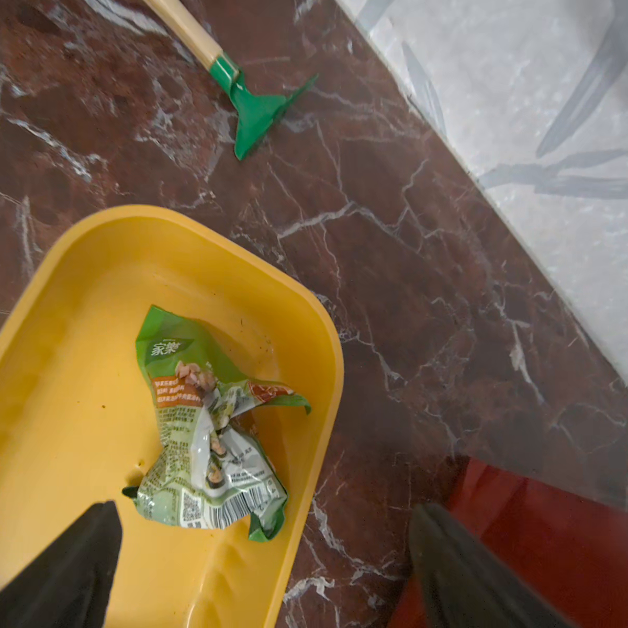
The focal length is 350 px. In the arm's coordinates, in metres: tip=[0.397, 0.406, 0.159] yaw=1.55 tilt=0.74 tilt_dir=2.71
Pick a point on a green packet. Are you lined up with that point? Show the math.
Green packet: pixel (209, 482)
Going straight down, the gripper lands at: (207, 462)
Offset right in the picture ≈ 0.002 m
Offset up in the picture ≈ -0.009 m
Picture right, in the arm's axes = (cos(yaw), sin(yaw)) = (cos(1.55), sin(1.55)) = (0.021, 1.000)
Picture up, in the arm's axes = (-sin(yaw), cos(yaw)) = (-1.000, 0.021)
Move = offset right × picture right + offset up × picture up = 0.002 × (0.021, 1.000) + (-0.009) × (-1.000, 0.021) = (0.009, 0.002) m
Goal = tip + move = (0.397, 0.406) + (0.009, 0.002) = (0.406, 0.408) m
Distance to move = √(0.009² + 0.002²) = 0.009 m
Lined up (within 0.02 m)? 0.009 < 0.02, so yes
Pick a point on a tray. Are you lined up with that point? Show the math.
Tray: pixel (49, 437)
Going straight down, the gripper lands at: (207, 462)
Offset right in the picture ≈ -0.078 m
Offset up in the picture ≈ 0.006 m
Picture right, in the arm's axes = (cos(yaw), sin(yaw)) = (cos(1.55), sin(1.55)) = (0.021, 1.000)
Picture up, in the arm's axes = (-sin(yaw), cos(yaw)) = (-1.000, 0.021)
Move = offset right × picture right + offset up × picture up = -0.078 × (0.021, 1.000) + 0.006 × (-1.000, 0.021) = (-0.008, -0.078) m
Goal = tip + move = (0.397, 0.406) + (-0.008, -0.078) = (0.389, 0.328) m
Distance to move = √((-0.008)² + (-0.078)²) = 0.078 m
Lined up (within 0.02 m)? 0.078 ≥ 0.02, so no
